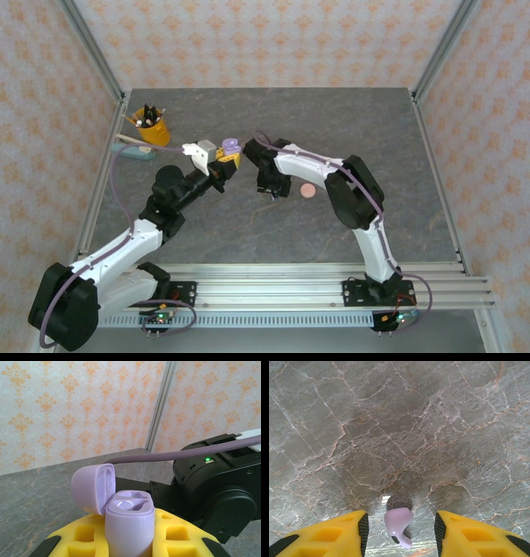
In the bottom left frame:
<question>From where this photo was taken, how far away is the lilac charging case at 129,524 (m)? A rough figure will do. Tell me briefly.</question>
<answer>0.06m.</answer>
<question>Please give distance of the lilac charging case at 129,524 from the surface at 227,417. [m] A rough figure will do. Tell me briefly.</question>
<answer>approx 0.74m</answer>
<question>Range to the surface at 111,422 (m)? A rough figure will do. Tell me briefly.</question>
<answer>I'd say 0.69m.</answer>
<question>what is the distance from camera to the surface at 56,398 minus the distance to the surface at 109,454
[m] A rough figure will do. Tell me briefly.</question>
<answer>Something like -0.27m.</answer>
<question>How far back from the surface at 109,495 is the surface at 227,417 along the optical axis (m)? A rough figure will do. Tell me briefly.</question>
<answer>The gap is 0.57m.</answer>
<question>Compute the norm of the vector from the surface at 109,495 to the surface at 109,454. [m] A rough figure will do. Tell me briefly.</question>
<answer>About 0.69m apart.</answer>
